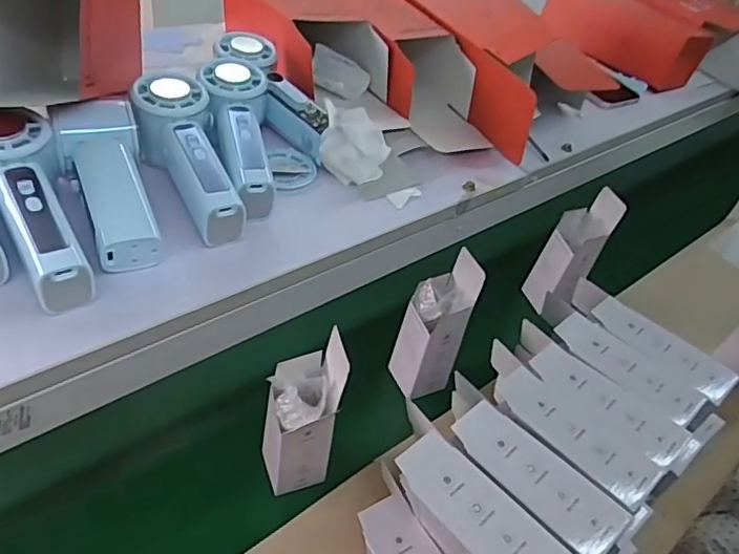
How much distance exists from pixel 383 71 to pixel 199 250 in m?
0.281

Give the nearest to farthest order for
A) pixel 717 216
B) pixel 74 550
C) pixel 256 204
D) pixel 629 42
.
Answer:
pixel 256 204 → pixel 629 42 → pixel 74 550 → pixel 717 216

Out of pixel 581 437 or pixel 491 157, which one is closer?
pixel 491 157

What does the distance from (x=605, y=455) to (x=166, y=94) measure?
0.575 meters

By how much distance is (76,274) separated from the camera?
346 millimetres

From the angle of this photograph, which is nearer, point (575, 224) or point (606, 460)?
point (606, 460)

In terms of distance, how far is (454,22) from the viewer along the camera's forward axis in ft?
1.970

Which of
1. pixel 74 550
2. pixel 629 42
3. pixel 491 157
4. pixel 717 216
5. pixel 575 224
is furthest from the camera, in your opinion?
pixel 717 216

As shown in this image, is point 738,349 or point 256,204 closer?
point 256,204

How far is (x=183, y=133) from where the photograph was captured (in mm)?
447

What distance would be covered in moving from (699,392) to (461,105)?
0.466m

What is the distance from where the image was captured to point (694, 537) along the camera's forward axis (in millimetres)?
1155

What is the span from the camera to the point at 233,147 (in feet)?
1.496

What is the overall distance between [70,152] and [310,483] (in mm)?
527

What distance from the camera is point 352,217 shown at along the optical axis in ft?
1.631

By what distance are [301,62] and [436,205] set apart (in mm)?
180

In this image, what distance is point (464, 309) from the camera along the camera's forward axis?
848 mm

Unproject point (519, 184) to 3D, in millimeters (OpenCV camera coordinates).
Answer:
(148, -92, 584)

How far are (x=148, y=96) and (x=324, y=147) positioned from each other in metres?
0.142

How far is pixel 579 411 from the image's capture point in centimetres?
68.8

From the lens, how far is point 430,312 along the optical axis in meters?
0.845

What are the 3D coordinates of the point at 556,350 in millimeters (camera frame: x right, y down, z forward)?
(243, 96, 765)

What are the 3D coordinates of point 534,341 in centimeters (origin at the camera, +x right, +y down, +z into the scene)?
(23.1, 9.0, 82.5)
